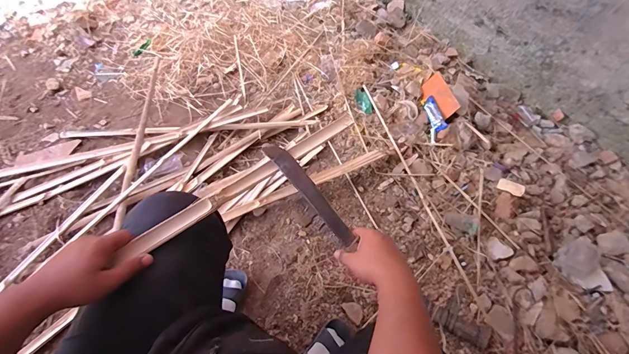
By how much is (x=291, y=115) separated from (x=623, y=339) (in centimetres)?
117.0

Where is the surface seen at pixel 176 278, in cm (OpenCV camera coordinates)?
(-20.7, 15.2, 48.2)

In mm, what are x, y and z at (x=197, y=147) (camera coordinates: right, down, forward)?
(-400, -102, 1097)

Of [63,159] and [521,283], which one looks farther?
[63,159]

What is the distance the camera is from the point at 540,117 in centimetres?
130.1

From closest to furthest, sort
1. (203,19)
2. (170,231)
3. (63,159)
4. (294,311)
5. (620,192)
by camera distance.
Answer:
(170,231), (294,311), (63,159), (620,192), (203,19)

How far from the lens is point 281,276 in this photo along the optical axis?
88.7 centimetres

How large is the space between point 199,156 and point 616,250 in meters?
1.365

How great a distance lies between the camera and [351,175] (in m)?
1.090

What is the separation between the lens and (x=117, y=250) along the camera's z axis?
0.451 m

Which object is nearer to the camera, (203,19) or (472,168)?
(472,168)

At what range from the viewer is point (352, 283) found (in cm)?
90.9

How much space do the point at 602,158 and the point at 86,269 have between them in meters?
1.589

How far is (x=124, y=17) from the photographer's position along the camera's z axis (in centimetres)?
148.9

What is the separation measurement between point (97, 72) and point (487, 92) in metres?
1.602

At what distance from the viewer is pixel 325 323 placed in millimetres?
843

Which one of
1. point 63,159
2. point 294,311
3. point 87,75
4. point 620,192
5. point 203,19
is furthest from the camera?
point 203,19

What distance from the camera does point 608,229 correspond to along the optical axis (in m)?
1.067

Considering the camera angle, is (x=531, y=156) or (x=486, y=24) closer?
(x=531, y=156)

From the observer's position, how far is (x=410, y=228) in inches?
39.60

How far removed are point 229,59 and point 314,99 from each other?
38.6 centimetres

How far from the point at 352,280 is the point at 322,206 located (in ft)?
1.495

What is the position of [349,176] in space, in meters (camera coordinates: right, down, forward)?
(0.118, -0.003, 1.086)
